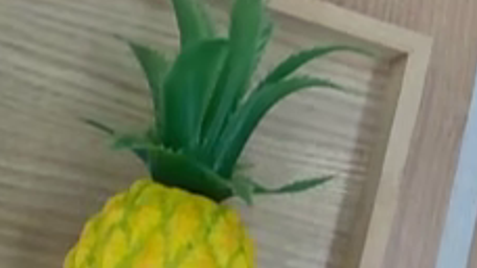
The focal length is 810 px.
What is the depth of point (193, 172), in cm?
22.0
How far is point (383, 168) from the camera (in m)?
0.269
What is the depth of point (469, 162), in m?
0.302
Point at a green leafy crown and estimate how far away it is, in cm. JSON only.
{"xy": [208, 103], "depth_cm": 22.0}
